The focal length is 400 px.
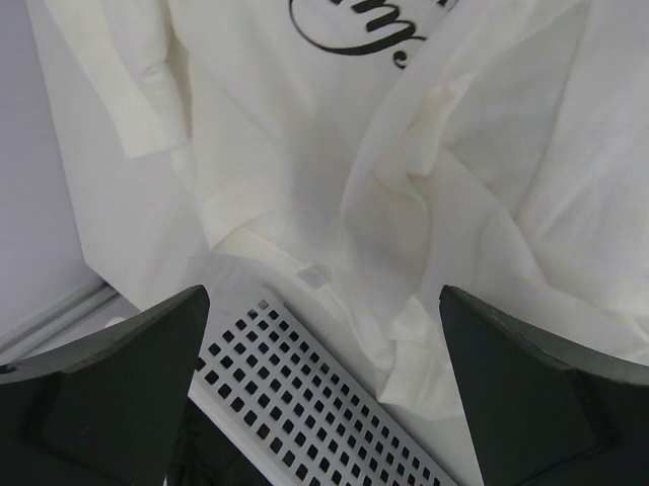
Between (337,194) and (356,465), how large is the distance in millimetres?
169

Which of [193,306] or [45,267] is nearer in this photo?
[193,306]

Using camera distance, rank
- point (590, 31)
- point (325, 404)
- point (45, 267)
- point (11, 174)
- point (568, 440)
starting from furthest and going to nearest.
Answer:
point (45, 267) > point (11, 174) > point (325, 404) > point (590, 31) > point (568, 440)

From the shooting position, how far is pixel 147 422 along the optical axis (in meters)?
0.101

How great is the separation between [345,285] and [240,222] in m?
0.088

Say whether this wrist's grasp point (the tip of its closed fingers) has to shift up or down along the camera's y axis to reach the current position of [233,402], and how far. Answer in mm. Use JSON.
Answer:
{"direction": "down", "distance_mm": 69}

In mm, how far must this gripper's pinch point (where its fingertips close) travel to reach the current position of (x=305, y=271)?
114

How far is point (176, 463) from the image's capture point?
1.182 feet

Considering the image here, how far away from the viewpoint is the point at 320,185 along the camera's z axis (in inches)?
8.82

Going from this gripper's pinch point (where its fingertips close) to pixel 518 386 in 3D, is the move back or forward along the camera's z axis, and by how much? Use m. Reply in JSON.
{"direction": "back", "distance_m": 0.060}

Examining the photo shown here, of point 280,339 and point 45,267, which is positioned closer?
point 280,339

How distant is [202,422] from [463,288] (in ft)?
0.871

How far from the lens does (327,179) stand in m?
0.219

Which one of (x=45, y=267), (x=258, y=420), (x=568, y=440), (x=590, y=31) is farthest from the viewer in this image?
(x=45, y=267)

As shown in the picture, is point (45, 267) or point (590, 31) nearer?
point (590, 31)

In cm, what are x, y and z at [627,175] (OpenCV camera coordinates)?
(10.6, -2.6, 13.8)

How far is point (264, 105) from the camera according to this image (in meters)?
0.217

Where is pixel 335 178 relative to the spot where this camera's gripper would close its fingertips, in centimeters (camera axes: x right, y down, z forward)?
(0.6, -5.5, 6.6)

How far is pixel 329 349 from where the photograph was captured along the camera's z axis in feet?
0.982

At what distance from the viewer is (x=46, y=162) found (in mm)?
380

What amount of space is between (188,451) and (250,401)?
17.5cm

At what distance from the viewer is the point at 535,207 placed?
16.1 cm

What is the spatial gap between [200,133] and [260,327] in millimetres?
134

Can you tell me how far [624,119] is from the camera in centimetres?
13.1

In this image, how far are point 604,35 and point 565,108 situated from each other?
0.077 feet

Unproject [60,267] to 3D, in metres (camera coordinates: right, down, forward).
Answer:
(-0.323, 0.022, 0.476)

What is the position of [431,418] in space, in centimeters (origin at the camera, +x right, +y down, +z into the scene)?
(6.4, 10.4, 24.3)
